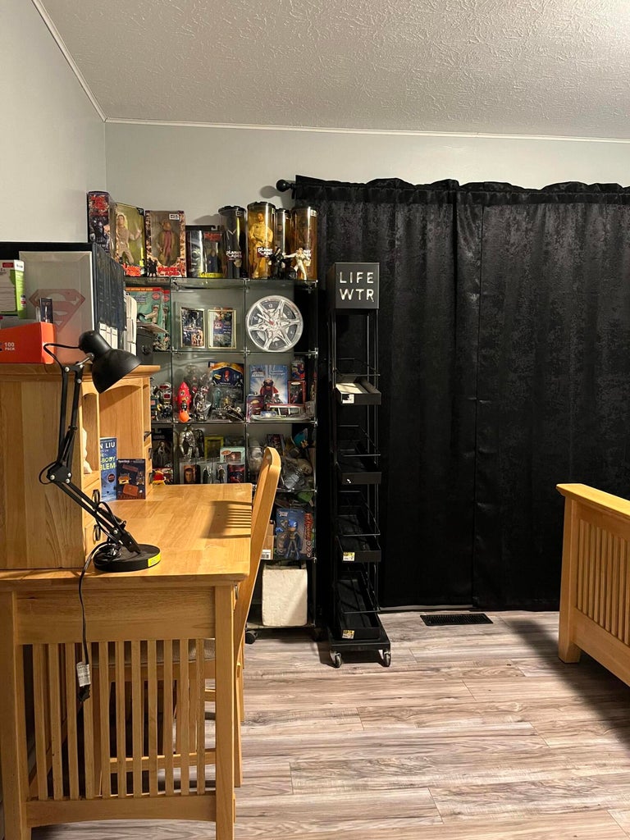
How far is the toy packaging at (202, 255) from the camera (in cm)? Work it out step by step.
Edge pixels: (204, 225), (204, 278)
Physical size ≈ 22.9 cm
Size in pixels = 278 - 225 = 53 px
Focal length ≈ 630 px
Depth = focal length · physical size / size in pixels = 630 · 22.9 / 53 = 272.2 cm
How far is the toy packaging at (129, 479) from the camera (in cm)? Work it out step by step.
Edge pixels: (131, 458), (131, 500)
Physical size ≈ 15.6 cm
Size in pixels = 500 - 458 = 42 px
Depth = focal length · physical size / size in pixels = 630 · 15.6 / 42 = 234.0 cm
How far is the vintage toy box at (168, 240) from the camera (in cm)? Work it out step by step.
Edge pixels: (164, 211), (166, 277)
Physical size ≈ 29.7 cm
Size in pixels = √((166 - 164)² + (277 - 211)²) = 66 px
Depth = focal length · physical size / size in pixels = 630 · 29.7 / 66 = 283.5 cm
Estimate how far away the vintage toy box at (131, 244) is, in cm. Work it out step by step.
Edge pixels: (128, 205), (130, 276)
Physical size ≈ 30.6 cm
Size in pixels = √((130 - 128)² + (276 - 205)²) = 71 px
Depth = focal length · physical size / size in pixels = 630 · 30.6 / 71 = 271.5 cm
